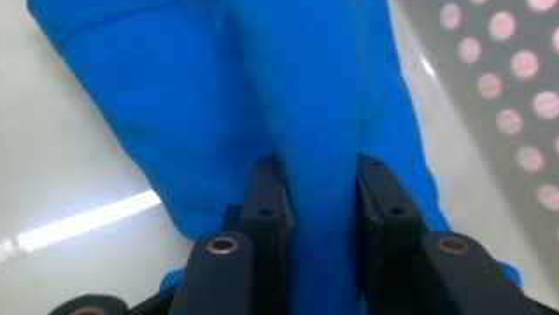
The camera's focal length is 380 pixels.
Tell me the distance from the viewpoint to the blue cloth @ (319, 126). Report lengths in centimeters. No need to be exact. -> 9 cm
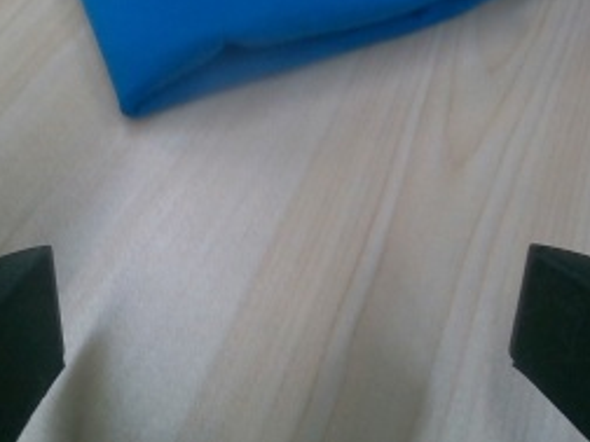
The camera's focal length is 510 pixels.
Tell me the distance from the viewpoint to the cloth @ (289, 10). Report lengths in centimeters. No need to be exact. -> 13 cm
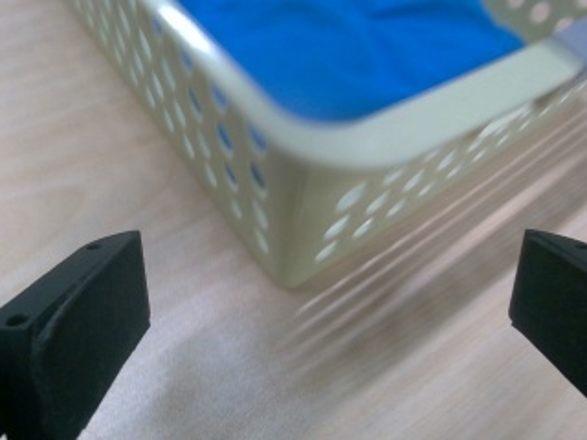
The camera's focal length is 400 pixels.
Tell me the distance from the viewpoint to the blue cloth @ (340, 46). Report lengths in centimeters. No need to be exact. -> 17 cm
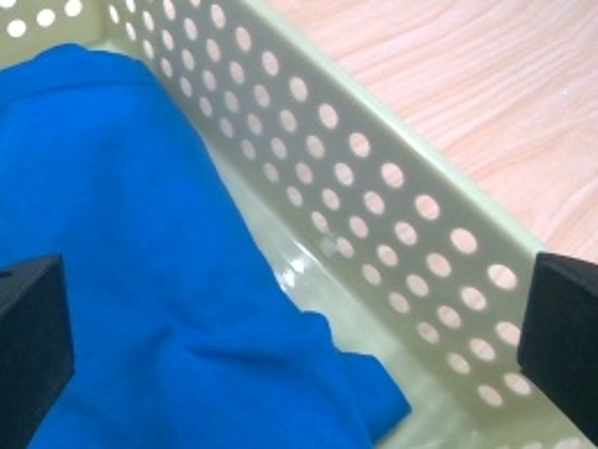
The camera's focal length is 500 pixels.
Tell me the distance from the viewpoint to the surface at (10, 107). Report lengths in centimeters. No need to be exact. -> 19 cm
